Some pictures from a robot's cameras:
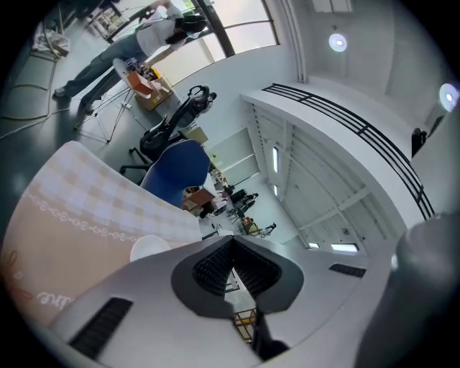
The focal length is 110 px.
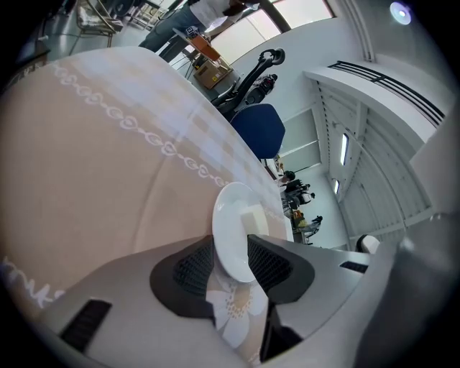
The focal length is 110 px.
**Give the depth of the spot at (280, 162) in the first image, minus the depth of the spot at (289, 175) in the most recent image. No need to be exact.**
1.6 meters

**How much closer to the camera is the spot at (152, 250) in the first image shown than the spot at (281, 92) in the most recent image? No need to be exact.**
2.1 meters

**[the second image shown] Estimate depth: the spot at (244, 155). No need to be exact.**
0.3 meters

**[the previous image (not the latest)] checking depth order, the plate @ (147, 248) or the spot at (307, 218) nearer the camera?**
The plate @ (147, 248)

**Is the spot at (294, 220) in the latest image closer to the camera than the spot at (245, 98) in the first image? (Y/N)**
N

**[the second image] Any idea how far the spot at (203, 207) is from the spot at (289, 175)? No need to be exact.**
2.0 meters

